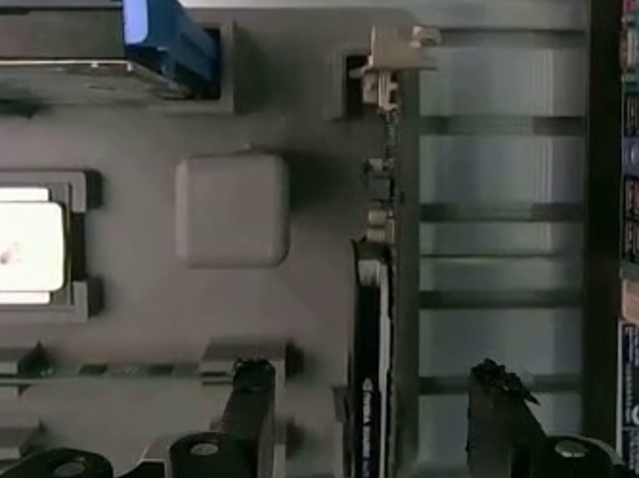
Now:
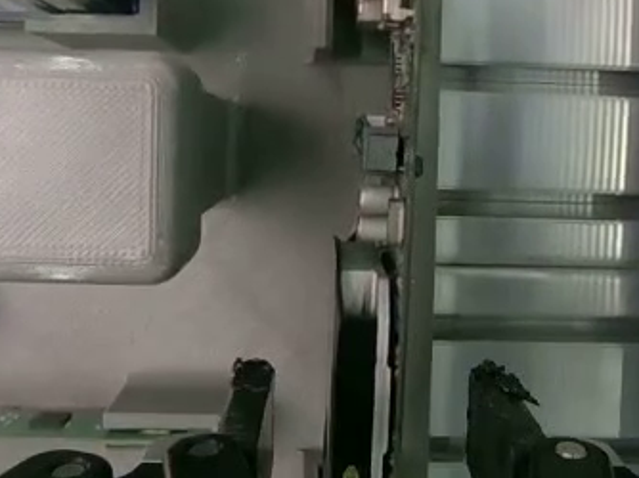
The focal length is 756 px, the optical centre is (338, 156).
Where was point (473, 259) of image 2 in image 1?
[446, 251]
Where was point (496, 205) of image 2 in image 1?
[461, 213]
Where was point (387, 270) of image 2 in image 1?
[386, 260]
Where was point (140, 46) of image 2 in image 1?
[222, 119]
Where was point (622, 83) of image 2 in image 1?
[548, 125]
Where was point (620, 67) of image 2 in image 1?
[546, 115]
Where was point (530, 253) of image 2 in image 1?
[487, 246]
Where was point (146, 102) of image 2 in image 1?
[270, 182]
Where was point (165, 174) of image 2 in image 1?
[279, 216]
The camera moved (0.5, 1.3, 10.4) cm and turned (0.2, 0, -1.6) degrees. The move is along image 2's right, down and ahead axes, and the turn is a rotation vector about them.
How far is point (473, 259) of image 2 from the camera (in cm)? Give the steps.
Match in image 1: (446, 251)
Lens distortion: small
Corrected for the turn = (446, 251) rotated by (-0.2, 0, 1.6) degrees = (443, 257)
Disparity in x = 443 − 473 = -30 px
Pixels from centre = 443 − 338 = 105 px
Depth = (focal length × move right − pixels from centre × move ahead) / disparity = (756 × 0.5 − 105 × 10.4) / (-30) = (378 − 1092) / (-30) = -714 / (-30) = 23.8 cm
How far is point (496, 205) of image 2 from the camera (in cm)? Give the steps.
Match in image 1: (461, 213)
Lens distortion: small
Corrected for the turn = (461, 213) rotated by (-0.2, 0, 1.6) degrees = (459, 219)
Disparity in x = 459 − 496 = -37 px
Pixels from centre = 459 − 338 = 121 px
Depth = (focal length × move right − pixels from centre × move ahead) / disparity = (756 × 0.5 − 121 × 10.4) / (-37) = (378 − 1258.4) / (-37) = -880.4 / (-37) = 23.8 cm
